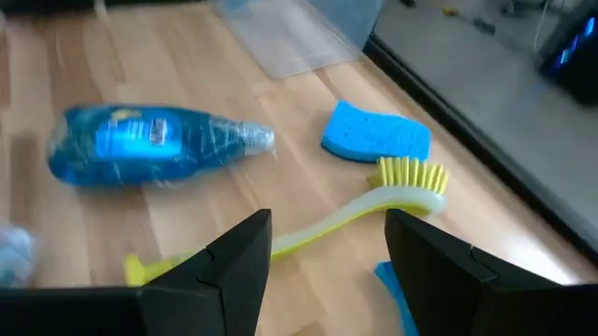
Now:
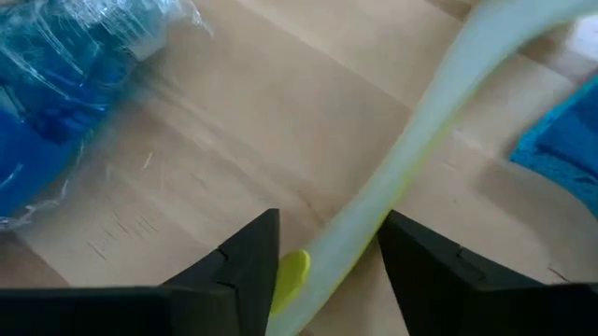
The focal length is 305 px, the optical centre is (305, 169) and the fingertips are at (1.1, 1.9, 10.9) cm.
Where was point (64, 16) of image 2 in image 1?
[234, 129]
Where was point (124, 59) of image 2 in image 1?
[241, 151]
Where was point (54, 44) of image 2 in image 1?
[226, 135]
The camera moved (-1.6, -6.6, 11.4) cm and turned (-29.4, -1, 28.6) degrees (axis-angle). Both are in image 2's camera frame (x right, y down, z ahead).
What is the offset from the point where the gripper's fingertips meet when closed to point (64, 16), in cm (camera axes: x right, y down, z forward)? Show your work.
In image 1: (234, 129)
Lens distortion: small
With the camera's turn undone = (234, 129) rotated by (29.4, 1, -28.6) degrees = (171, 0)
Shift in x = 171 - 64 = 107 px
Pixels from centre = 171 - 305 = -134 px
Depth = (focal length * move right - pixels from centre * move ahead) / shift = (305 * (-1.6) - (-134) * 11.4) / 107 = (-488 - (-1527.6)) / 107 = 1039.6 / 107 = 9.7 cm
Right of the camera: about -7.8 cm
Down from the camera: about -5.0 cm
Offset = (right, down, depth) - fingertips = (-7.8, -5.0, 9.7) - (1.1, 1.9, 10.9) = (-8.9, -6.9, -1.2) cm
If I closed now, would that point be between the fingertips? no
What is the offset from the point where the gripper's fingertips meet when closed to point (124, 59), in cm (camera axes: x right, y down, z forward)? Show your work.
In image 1: (241, 151)
Lens distortion: small
With the camera's turn undone = (241, 151) rotated by (29.4, 1, -28.6) degrees = (194, 21)
Shift in x = 194 - 124 = 70 px
Pixels from centre = 194 - 305 = -111 px
Depth = (focal length * move right - pixels from centre * move ahead) / shift = (305 * (-1.6) - (-111) * 11.4) / 70 = (-488 - (-1265.4)) / 70 = 777.4 / 70 = 11.1 cm
Right of the camera = (x - centre x) * depth / focal length = (124 - 305) * 11.1 / 305 = -6.6 cm
Down from the camera = (y - centre y) * depth / focal length = (59 - 169) * 11.1 / 305 = -4.0 cm
Offset = (right, down, depth) - fingertips = (-6.6, -4.0, 11.1) - (1.1, 1.9, 10.9) = (-7.7, -5.9, 0.2) cm
If I closed now, would that point be between the fingertips? no
